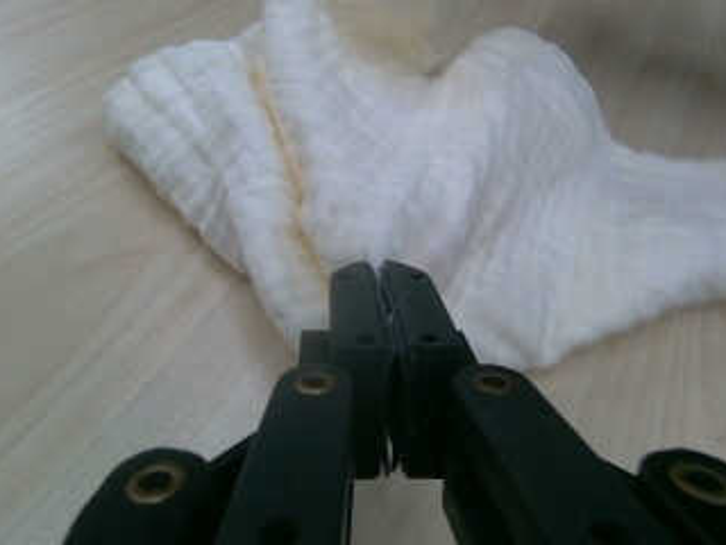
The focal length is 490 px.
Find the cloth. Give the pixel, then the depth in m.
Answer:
[482, 214], 0.152 m

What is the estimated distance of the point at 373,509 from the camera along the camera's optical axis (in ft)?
0.40

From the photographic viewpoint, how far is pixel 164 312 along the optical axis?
5.34 inches

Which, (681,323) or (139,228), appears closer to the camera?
(139,228)

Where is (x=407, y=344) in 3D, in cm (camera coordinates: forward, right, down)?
(7.9, 0.7, 1.1)

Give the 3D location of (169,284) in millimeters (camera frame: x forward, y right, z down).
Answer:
(140, -57, 4)

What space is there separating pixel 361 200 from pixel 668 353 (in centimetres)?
11.5

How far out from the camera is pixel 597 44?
10.57 inches

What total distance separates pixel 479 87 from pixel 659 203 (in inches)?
2.99

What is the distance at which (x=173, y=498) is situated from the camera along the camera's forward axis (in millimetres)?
53

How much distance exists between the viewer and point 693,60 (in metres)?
0.28

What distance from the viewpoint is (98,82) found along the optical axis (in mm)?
178

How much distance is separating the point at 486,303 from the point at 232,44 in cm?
12.2

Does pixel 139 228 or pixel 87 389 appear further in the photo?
pixel 139 228

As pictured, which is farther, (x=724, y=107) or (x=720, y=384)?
(x=724, y=107)

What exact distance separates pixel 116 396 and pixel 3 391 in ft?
0.09

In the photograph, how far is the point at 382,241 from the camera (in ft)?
0.39

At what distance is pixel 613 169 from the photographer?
0.619 ft
